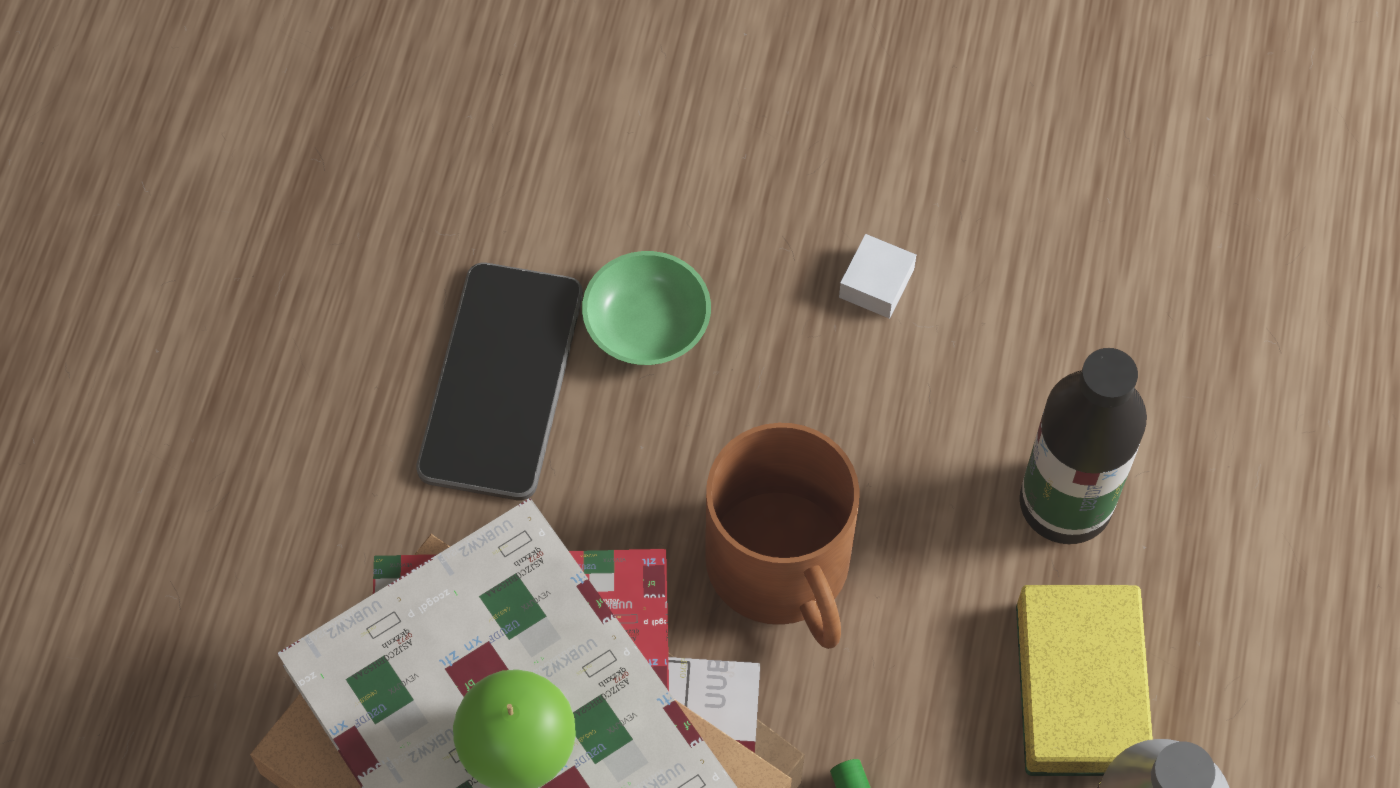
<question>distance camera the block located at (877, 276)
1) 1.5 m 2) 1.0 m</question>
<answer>1) 1.5 m</answer>
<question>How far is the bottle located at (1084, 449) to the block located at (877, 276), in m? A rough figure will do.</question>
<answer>0.2 m.</answer>
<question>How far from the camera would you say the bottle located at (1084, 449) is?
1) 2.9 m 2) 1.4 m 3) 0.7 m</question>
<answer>2) 1.4 m</answer>
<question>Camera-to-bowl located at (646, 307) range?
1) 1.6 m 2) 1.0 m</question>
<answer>1) 1.6 m</answer>
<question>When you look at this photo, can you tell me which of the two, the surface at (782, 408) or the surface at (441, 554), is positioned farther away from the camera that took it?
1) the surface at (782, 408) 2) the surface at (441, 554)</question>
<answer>1) the surface at (782, 408)</answer>
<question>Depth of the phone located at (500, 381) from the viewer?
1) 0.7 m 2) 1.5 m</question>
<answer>2) 1.5 m</answer>
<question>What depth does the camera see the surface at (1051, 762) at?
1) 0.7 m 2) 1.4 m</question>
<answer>2) 1.4 m</answer>
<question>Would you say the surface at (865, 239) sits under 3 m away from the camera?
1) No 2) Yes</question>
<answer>2) Yes</answer>
